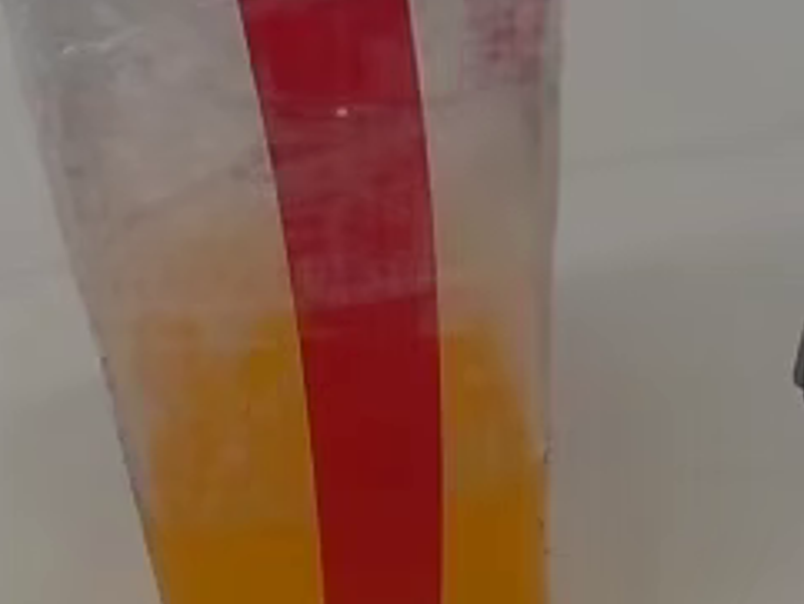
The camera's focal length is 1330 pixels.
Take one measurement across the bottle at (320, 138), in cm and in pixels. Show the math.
Physical size ≈ 4.2 cm
Edge pixels: (41, 138), (555, 138)
Apparent size = 555 - 41 = 514 px
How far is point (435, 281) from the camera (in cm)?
11.3
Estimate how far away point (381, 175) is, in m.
0.108
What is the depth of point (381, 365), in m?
0.118
